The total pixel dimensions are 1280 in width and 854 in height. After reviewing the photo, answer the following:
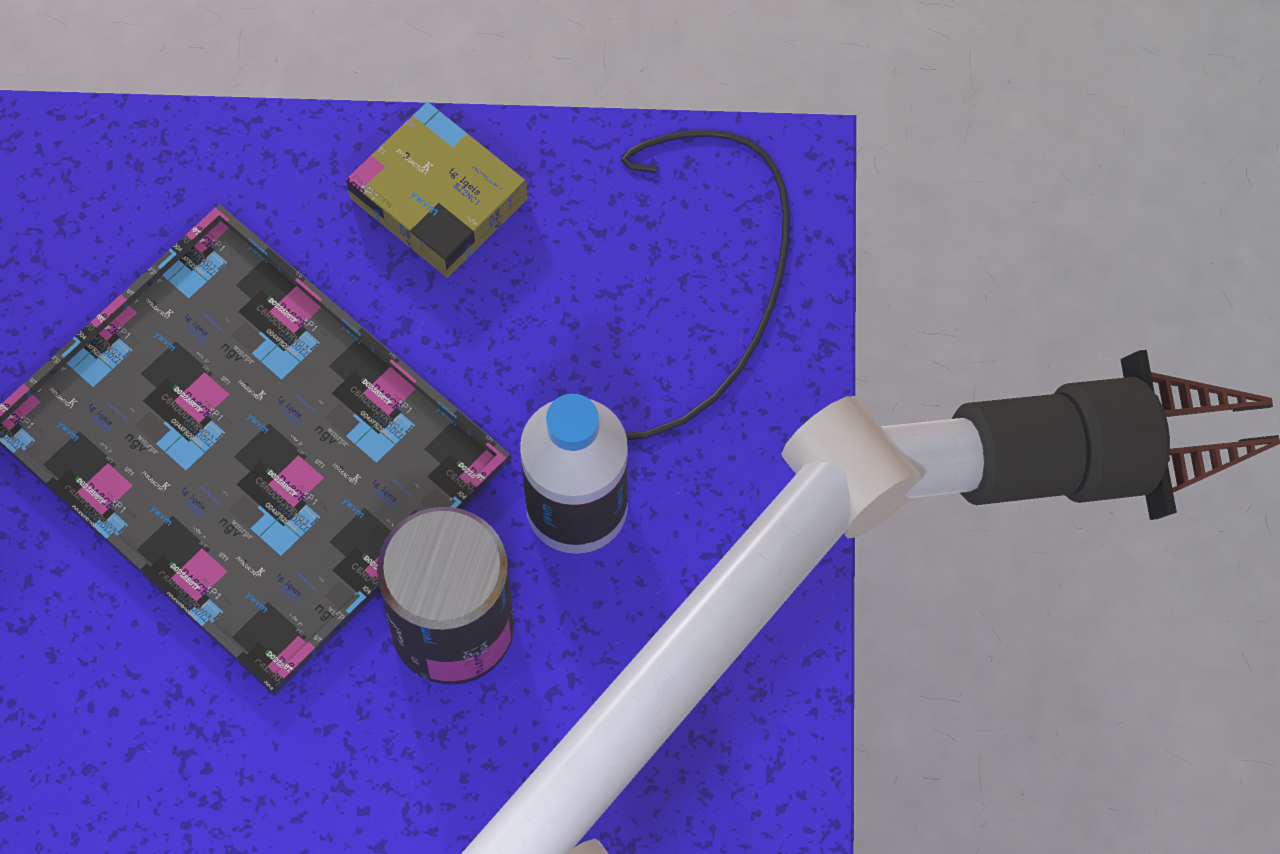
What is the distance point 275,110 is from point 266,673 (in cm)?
38.7

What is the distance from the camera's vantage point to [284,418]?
70.40 inches

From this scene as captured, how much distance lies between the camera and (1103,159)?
284.6 centimetres

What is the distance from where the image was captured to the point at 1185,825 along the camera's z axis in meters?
2.59

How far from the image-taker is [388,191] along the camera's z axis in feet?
5.98

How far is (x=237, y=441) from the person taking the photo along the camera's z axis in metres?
1.78

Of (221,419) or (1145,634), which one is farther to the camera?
(1145,634)

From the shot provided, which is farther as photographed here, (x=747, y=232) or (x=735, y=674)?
(x=747, y=232)

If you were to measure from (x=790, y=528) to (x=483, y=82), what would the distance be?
4.672ft

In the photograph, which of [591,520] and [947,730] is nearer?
[591,520]

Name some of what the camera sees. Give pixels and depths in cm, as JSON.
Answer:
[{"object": "box", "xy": [437, 189], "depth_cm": 182.3}]

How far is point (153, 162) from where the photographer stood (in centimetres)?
186.1

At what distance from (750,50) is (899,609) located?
60.5cm

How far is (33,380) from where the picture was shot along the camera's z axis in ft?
5.87

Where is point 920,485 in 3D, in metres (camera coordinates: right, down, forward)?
(0.153, 0.032, 1.576)

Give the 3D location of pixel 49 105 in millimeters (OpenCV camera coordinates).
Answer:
(-383, -209, 1877)

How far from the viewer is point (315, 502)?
1767 millimetres

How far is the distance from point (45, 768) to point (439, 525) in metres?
0.28
